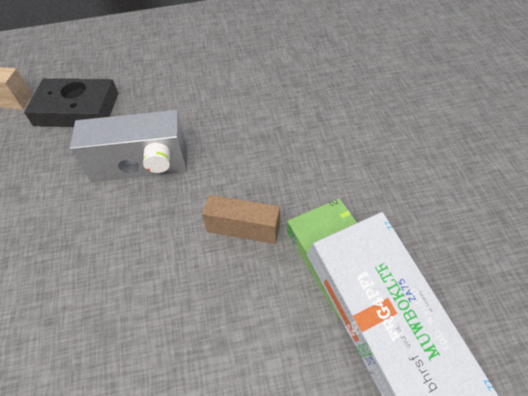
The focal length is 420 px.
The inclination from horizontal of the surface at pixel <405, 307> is 12°.
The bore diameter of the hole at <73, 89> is 1.2 inches.
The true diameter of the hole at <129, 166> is 0.9 inches.
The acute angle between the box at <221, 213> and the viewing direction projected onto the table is 75°.
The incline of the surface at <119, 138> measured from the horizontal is 0°.
